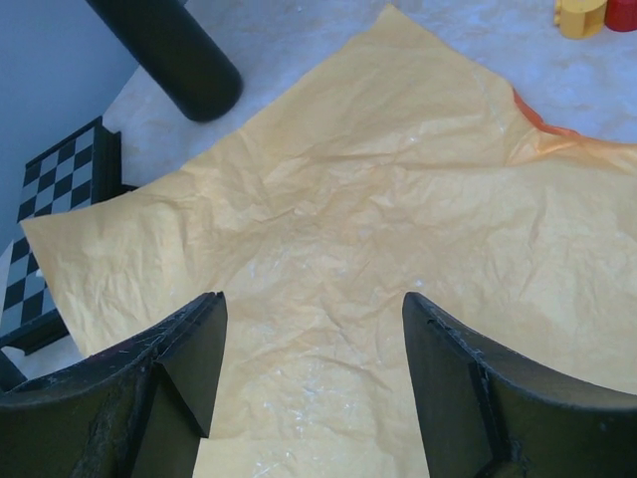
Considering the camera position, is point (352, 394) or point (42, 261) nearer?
point (352, 394)

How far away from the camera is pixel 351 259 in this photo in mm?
405

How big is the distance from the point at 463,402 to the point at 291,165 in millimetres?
423

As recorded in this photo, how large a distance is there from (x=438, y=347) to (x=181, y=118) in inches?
23.81

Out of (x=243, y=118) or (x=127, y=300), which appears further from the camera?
(x=243, y=118)

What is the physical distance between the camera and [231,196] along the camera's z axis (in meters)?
0.50

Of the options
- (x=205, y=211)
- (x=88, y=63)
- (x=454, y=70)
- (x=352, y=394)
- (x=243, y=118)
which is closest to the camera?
(x=352, y=394)

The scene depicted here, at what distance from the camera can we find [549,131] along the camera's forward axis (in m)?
0.36

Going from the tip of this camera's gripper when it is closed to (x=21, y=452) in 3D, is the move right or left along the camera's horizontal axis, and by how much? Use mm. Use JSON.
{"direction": "left", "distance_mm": 33}

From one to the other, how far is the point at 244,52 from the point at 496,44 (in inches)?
14.05

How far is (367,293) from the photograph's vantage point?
0.38 meters

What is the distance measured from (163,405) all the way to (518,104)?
15.99 inches

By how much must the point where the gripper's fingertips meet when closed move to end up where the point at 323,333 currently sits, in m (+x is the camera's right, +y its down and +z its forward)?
(0.007, 0.063, 0.236)

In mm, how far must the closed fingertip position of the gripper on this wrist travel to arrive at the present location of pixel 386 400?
224

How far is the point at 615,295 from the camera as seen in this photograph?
303 millimetres

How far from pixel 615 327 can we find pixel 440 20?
0.38m

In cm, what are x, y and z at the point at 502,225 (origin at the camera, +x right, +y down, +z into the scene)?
(15.3, -1.1, 35.5)

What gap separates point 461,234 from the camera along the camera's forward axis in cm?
36.9

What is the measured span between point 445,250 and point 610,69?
8.95 inches

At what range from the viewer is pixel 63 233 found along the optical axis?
1.607ft

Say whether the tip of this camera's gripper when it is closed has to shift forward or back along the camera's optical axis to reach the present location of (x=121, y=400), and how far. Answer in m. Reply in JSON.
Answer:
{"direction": "back", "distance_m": 0.076}

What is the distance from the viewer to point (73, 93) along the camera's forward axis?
2.381 feet

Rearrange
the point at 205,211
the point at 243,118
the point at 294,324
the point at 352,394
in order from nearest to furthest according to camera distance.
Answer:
the point at 352,394 → the point at 294,324 → the point at 205,211 → the point at 243,118

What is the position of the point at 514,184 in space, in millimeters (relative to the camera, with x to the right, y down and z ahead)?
(165, -46, 360)

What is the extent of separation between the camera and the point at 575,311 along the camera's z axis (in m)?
0.31

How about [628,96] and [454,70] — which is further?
[454,70]

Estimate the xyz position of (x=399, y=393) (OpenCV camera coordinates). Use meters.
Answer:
(0.064, 0.122, 0.337)
